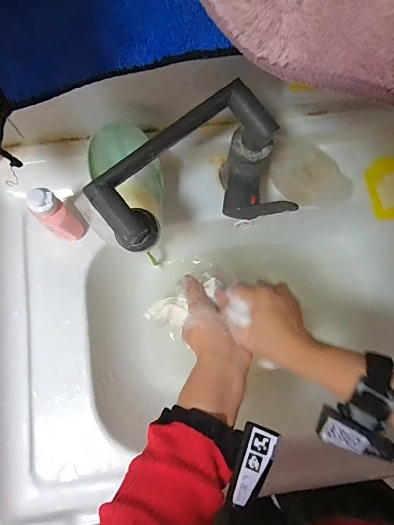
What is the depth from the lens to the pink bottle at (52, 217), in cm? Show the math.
Edges: (29, 191), (78, 239)
Physical size across the view ≈ 8.5 cm
Size in the image = √((78 - 29)² + (239 - 191)²) = 69 px
Focal length ≈ 380 px
Depth = focal length · physical size / size in the image = 380 · 8.5 / 69 = 46.8 cm
